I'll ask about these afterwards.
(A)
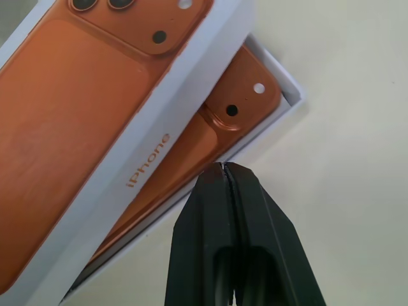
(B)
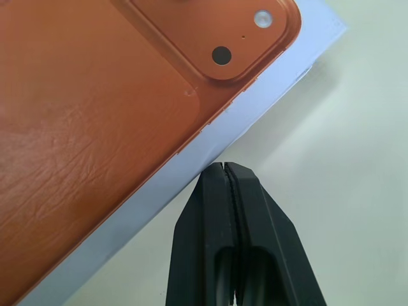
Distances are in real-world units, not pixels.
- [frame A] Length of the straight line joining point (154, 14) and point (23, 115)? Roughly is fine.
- Somewhere around 57 millimeters.
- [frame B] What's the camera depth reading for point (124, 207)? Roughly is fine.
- Point (124, 207) sits about 84 millimeters away.
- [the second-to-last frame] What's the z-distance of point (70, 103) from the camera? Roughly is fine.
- I'd say 88 millimeters.
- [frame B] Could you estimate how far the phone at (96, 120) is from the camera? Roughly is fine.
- 93 millimeters, roughly.
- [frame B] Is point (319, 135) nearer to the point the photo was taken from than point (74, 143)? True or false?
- False
